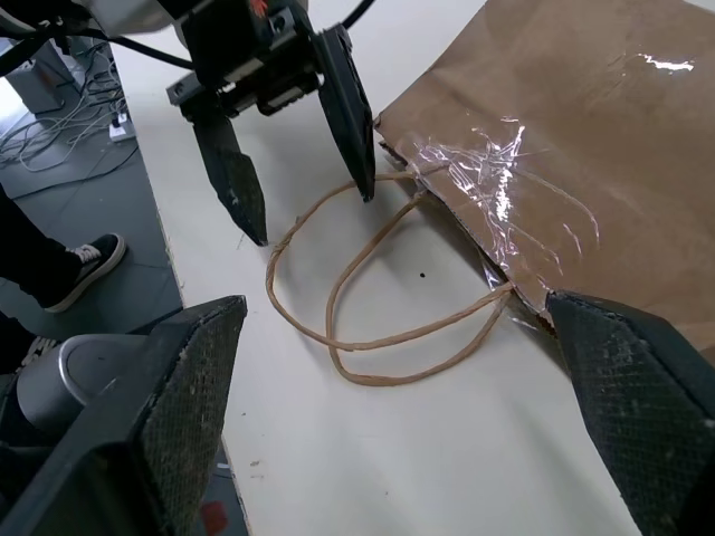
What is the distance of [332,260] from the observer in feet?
0.777

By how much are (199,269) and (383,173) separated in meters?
0.121

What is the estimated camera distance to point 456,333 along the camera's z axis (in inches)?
8.02

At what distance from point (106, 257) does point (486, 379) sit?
1359 mm

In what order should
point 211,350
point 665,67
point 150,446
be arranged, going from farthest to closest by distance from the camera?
point 665,67 → point 211,350 → point 150,446

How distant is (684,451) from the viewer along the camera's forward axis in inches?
2.39

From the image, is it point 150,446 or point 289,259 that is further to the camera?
point 289,259

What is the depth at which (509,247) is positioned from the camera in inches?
7.60

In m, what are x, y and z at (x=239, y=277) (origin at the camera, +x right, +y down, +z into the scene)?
(-0.063, 0.005, 0.243)

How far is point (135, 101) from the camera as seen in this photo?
0.342m

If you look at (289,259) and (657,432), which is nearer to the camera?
(657,432)

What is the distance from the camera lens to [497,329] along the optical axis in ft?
0.662

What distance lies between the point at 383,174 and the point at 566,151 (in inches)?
3.96

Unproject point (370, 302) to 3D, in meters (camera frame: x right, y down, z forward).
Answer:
(0.008, 0.017, 0.219)

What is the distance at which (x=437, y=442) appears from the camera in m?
0.179

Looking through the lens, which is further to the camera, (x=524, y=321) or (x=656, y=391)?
(x=524, y=321)

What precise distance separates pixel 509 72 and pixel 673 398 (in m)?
0.208

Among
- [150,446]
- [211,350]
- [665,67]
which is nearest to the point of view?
[150,446]

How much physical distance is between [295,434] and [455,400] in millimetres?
70

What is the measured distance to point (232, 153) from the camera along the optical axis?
21.1 centimetres

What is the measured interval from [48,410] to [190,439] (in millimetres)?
324

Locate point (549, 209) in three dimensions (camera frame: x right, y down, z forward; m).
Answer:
(0.085, -0.026, 0.193)

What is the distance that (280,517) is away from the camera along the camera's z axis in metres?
0.175
